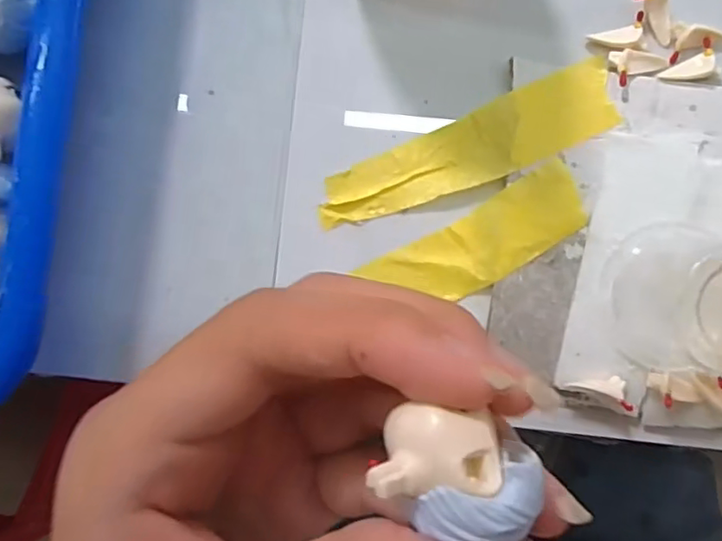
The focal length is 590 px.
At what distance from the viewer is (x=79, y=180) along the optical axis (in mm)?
152

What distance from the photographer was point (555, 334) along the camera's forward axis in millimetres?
154

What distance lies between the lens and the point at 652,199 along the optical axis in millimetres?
147

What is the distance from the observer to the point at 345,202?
0.16 meters

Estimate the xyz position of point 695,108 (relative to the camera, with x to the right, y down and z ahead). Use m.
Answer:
(0.090, -0.044, 0.149)

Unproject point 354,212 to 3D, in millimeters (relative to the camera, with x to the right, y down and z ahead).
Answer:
(-1, -17, 162)

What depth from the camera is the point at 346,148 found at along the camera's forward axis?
163mm

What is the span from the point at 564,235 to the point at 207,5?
0.387 feet

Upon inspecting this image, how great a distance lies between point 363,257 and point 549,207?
0.05m

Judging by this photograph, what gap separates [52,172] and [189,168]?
0.112ft

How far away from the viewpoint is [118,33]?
0.16 metres

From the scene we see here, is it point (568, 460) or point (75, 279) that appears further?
point (568, 460)

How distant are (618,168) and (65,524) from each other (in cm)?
14.5

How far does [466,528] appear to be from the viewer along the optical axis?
3.61 inches

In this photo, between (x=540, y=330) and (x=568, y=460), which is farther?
(x=568, y=460)

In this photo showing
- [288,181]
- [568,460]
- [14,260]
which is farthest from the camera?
[568,460]

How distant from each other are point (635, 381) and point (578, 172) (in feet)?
0.19

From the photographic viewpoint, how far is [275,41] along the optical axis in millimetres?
165

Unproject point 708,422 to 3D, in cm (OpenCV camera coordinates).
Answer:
(9.2, 3.9, 15.0)

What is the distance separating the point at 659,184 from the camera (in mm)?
147

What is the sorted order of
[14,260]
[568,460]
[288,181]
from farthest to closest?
[568,460], [288,181], [14,260]

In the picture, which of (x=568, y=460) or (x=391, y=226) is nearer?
(x=391, y=226)

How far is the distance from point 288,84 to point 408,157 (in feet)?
0.13
